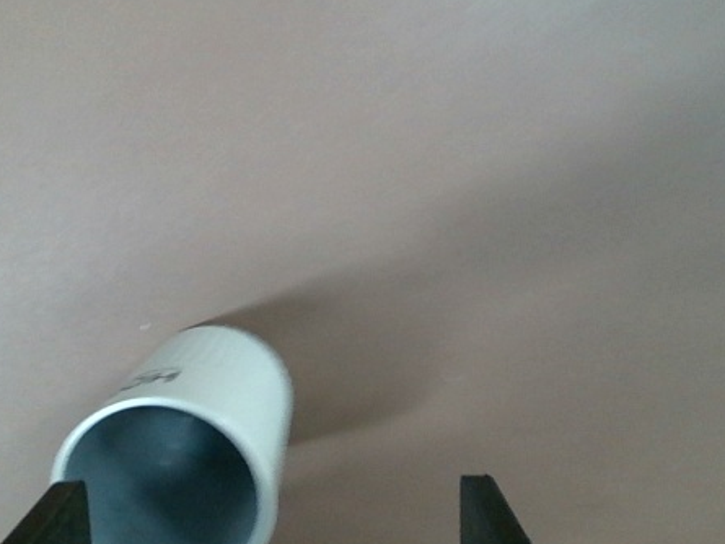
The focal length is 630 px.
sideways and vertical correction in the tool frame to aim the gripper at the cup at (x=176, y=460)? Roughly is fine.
5 cm left, 4 cm down
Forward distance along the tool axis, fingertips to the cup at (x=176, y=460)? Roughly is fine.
About 11 cm
